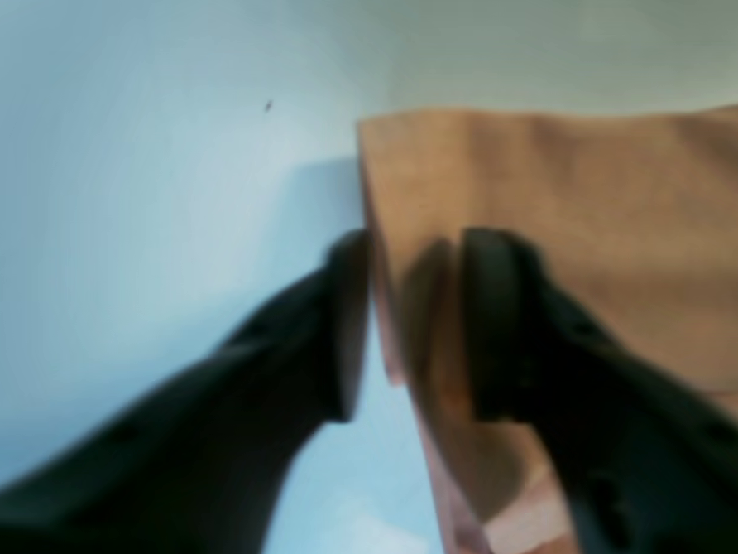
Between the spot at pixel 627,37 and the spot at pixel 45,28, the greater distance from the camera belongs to the spot at pixel 45,28.
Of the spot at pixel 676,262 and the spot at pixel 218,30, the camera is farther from the spot at pixel 218,30.
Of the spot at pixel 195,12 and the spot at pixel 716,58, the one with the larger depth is the spot at pixel 195,12.
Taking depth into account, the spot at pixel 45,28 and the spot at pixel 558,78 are 0.166m apart.
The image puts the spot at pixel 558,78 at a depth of 0.125m.
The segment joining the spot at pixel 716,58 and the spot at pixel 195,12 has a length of 0.156m.
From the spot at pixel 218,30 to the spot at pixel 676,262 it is 0.154m.
